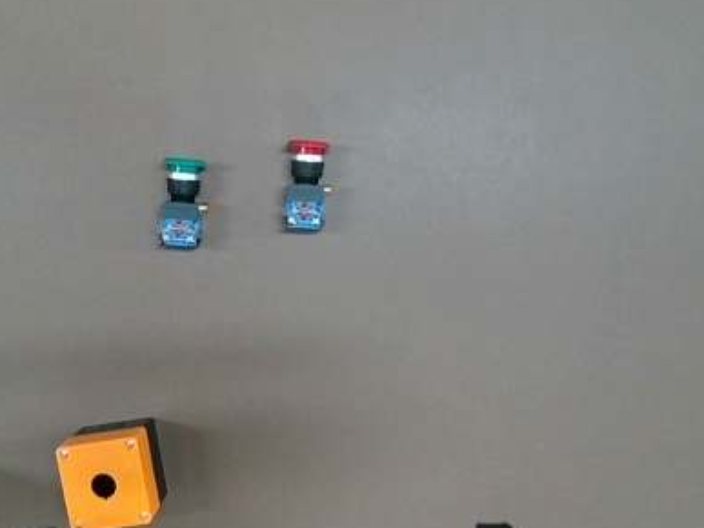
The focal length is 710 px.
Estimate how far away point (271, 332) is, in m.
0.65
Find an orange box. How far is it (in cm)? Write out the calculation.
Pixel: (111, 461)
Edges: (103, 424), (120, 526)
Span in the image = √((120 − 103)² + (526 − 424)²) = 103 px
Physical span ≈ 9.1 cm
Distance = focal length × physical span / span in the image = 710 × 9.1 / 103 = 62.7 cm
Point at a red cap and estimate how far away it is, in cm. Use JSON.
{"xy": [304, 146], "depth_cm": 61.6}
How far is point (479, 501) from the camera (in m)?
0.66
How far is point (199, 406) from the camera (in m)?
0.66
